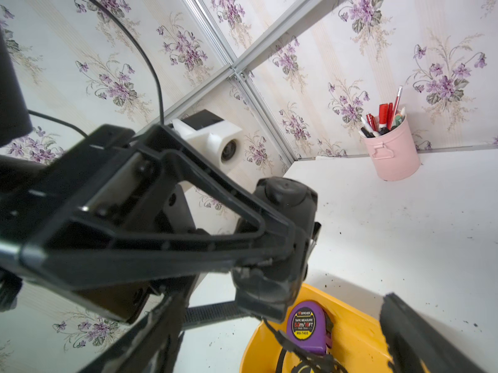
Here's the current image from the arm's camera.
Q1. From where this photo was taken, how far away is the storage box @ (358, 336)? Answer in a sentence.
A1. Along the camera's viewing axis, the storage box @ (358, 336) is 30.2 cm out.

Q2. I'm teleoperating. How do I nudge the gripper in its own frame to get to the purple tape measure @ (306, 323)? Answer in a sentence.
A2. The fingertips will meet the purple tape measure @ (306, 323) after a gripper-frame move of 4.3 cm to the right, 23.4 cm down and 13.9 cm forward.

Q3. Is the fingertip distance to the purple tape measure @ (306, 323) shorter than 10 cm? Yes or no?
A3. no

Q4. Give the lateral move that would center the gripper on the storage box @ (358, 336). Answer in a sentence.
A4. The left/right gap between the gripper fingers and the storage box @ (358, 336) measures 11.5 cm to the right.

